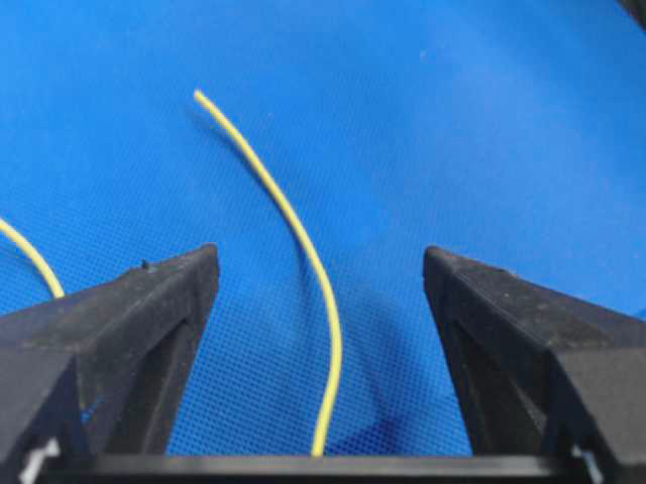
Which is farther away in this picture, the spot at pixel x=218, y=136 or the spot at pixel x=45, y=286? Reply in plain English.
It would be the spot at pixel x=218, y=136.
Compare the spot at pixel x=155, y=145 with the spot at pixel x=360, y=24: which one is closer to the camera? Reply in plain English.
The spot at pixel x=155, y=145, it seems.
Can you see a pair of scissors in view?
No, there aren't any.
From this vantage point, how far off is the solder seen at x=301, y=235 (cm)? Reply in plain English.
The solder seen at x=301, y=235 sits about 17.8 centimetres away.
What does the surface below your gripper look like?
It is a blue surface with a fine woven or mesh-like texture.
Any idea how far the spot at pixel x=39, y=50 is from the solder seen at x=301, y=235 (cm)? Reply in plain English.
The distance is about 10.6 centimetres.
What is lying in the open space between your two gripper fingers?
A thin, curved yellow strand is lying between them.
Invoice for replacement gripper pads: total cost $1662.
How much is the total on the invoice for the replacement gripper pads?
$1662
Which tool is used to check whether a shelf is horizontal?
A spirit level
